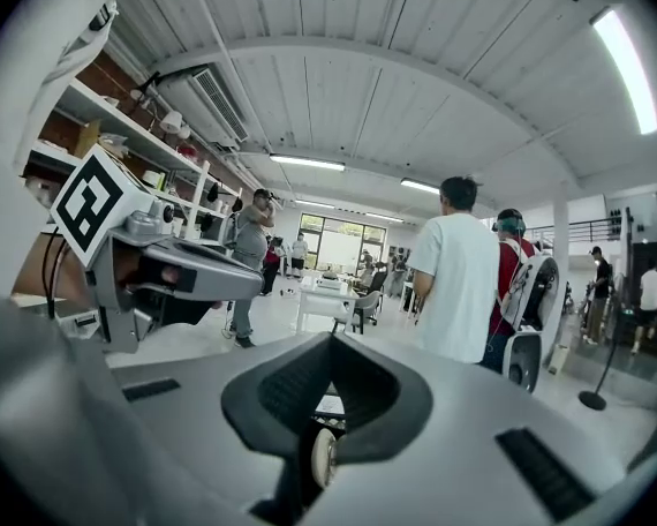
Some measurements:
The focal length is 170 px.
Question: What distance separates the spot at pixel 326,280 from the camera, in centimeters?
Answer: approximately 189.8 centimeters

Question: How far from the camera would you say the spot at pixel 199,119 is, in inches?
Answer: approximately 59.7 inches

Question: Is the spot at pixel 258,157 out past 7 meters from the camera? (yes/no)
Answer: no

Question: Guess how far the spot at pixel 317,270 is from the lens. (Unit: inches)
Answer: approximately 181.4 inches

